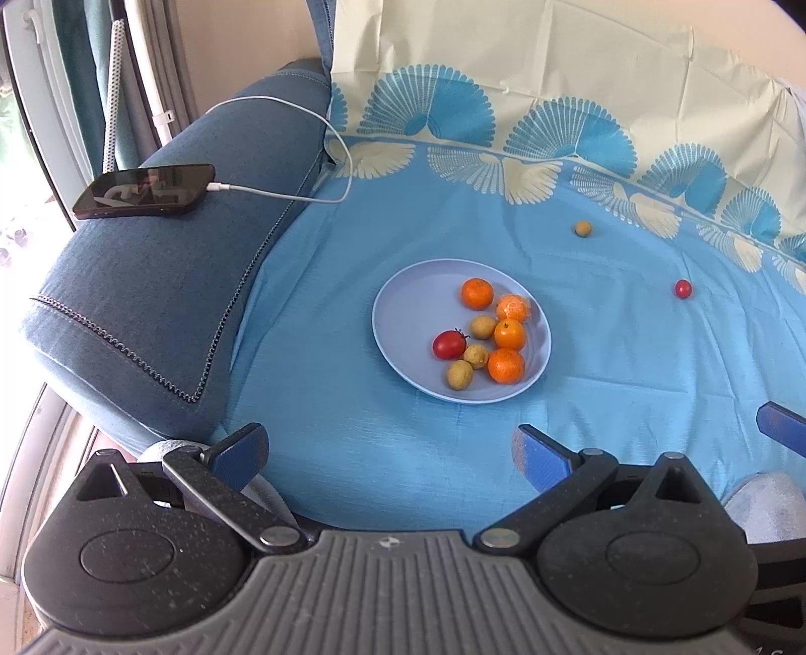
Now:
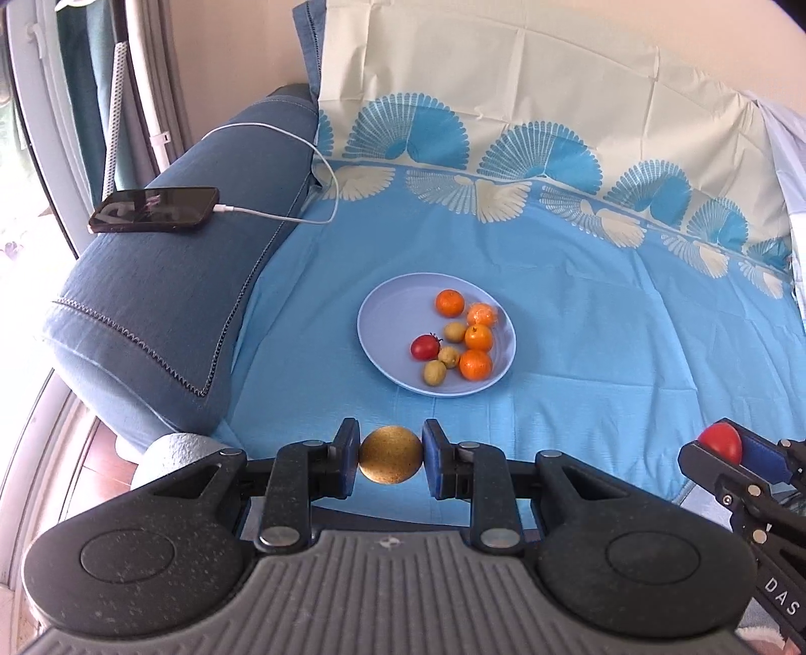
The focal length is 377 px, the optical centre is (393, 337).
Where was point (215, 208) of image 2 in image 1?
[209, 187]
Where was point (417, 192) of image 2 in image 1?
[439, 170]
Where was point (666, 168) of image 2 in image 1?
[702, 152]
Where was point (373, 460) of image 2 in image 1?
moved
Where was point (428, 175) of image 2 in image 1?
[451, 153]
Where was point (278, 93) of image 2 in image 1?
[289, 68]
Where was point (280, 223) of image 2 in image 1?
[288, 203]
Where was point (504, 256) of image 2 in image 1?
[535, 241]
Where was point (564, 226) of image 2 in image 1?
[598, 211]
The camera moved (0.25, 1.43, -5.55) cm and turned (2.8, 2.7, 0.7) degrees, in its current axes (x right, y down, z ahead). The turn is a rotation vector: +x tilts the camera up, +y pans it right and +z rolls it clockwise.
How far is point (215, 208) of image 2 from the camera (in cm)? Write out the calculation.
Match in image 1: (209, 187)
Lens distortion: too large to triangulate
Depth ~ 37.2 cm
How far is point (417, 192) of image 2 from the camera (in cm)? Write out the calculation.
Match in image 1: (439, 170)
Lens distortion: too large to triangulate
Depth ~ 70.5 cm
